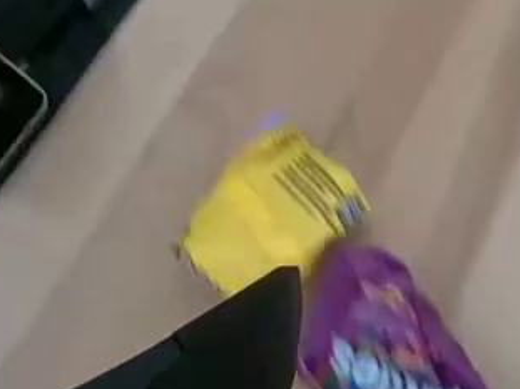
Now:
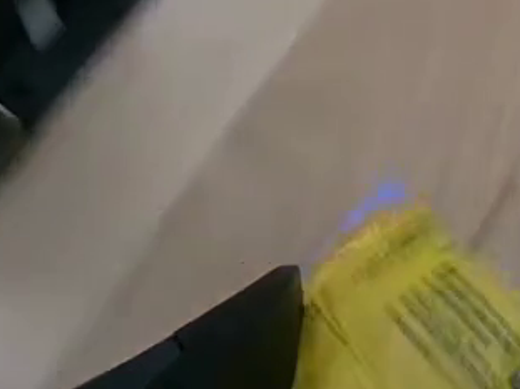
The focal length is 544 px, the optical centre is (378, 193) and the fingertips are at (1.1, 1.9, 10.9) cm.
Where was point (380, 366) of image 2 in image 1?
[268, 197]
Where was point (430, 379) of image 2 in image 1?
[294, 204]
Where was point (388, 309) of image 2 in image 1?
[273, 174]
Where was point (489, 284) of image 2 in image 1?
[326, 163]
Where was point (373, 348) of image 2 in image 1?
[265, 189]
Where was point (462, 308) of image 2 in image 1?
[311, 173]
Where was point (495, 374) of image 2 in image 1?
[327, 203]
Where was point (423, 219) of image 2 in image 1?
[294, 132]
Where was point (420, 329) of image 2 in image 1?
[288, 183]
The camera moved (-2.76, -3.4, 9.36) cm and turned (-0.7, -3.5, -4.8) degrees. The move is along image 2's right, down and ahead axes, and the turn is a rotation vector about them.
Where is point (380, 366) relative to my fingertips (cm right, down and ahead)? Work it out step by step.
In image 1: (268, 197)
Lens distortion: small
Without the rotation = (268, 197) rotated by (0.7, 3.5, 4.8) degrees = (302, 183)
Shift in y = 183 - 366 = -183 px
Pixels from centre = 183 - 193 = -10 px
Depth = (focal length * move down - pixels from centre * move ahead) / shift = (544 * (-3.4) - (-10) * 9.36) / (-183) = (-1849.6 - (-93.6)) / (-183) = -1756 / (-183) = 9.6 cm
Right of the camera = (x - centre x) * depth / focal length = (380 - 378) * 9.6 / 544 = 0.0 cm
Down from the camera = (y - centre y) * depth / focal length = (366 - 193) * 9.6 / 544 = 3.1 cm
From the fingertips = (right, down, depth) - fingertips = (0.0, 3.1, 9.6) - (1.1, 1.9, 10.9) = (-1.1, 1.2, -1.3) cm
Would closing now pinch that exact spot? yes
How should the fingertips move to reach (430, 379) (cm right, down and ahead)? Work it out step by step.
In image 1: (294, 204)
Lens distortion: small
Without the rotation = (294, 204) rotated by (0.7, 3.5, 4.8) degrees = (327, 192)
Shift in y = 192 - 379 = -187 px
Pixels from centre = 192 - 193 = -1 px
Depth = (focal length * move down - pixels from centre * move ahead) / shift = (544 * (-3.4) - (-1) * 9.36) / (-187) = (-1849.6 - (-9.36)) / (-187) = -1840.24 / (-187) = 9.8 cm
Right of the camera = (x - centre x) * depth / focal length = (430 - 378) * 9.8 / 544 = 0.9 cm
Down from the camera = (y - centre y) * depth / focal length = (379 - 193) * 9.8 / 544 = 3.4 cm
From the fingertips = (right, down, depth) - fingertips = (0.9, 3.4, 9.8) - (1.1, 1.9, 10.9) = (-0.2, 1.5, -1.1) cm
Would closing now pinch that exact spot? maybe
